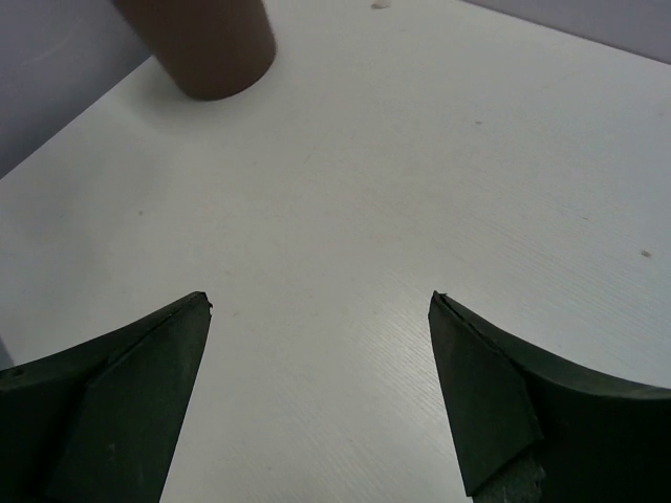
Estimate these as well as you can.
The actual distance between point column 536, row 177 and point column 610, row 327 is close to 158 mm.
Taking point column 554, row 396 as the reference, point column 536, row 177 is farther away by 339 mm.
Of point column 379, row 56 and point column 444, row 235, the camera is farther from point column 379, row 56.
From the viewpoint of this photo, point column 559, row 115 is 433 mm away.
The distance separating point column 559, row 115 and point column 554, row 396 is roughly 453 mm.
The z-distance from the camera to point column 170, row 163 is 530 mm.
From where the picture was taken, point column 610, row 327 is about 331 mm away.
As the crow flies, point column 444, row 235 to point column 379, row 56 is 282 mm.
